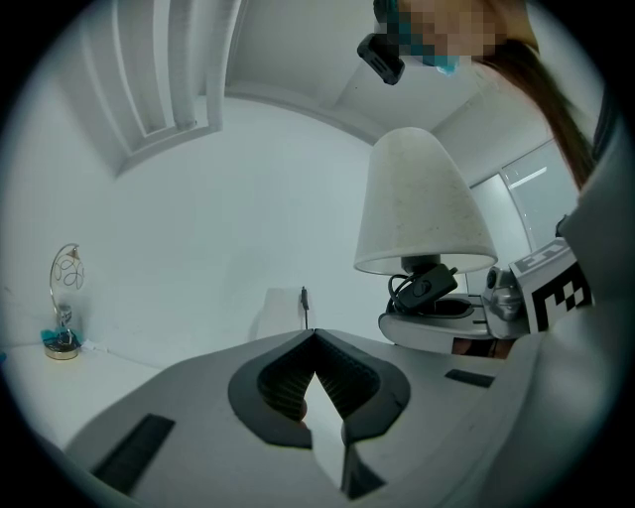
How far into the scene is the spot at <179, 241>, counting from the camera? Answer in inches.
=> About 18.9 inches.
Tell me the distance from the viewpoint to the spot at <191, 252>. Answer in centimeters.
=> About 49.4 centimeters.
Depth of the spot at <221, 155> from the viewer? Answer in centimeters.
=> About 63.5 centimeters.
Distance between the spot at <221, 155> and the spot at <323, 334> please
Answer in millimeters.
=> About 950 millimeters.
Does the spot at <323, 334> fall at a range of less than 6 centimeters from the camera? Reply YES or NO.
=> NO.
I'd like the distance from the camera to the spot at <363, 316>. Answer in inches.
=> About 28.8 inches.
